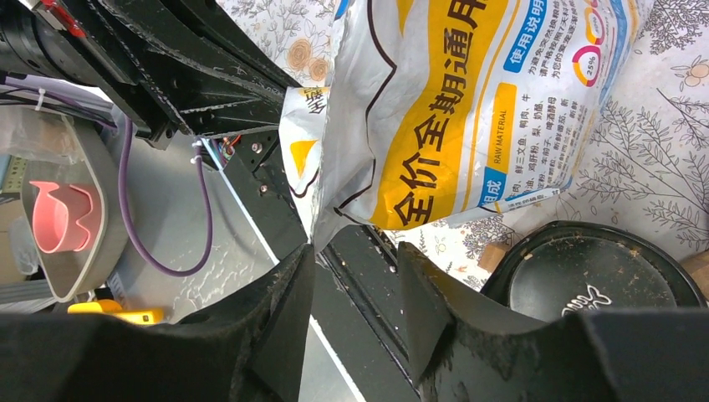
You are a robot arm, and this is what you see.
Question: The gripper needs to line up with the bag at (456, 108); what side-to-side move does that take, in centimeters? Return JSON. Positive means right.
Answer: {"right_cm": 4.2}

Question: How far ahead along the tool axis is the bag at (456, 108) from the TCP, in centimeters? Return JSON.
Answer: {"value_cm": 4.4}

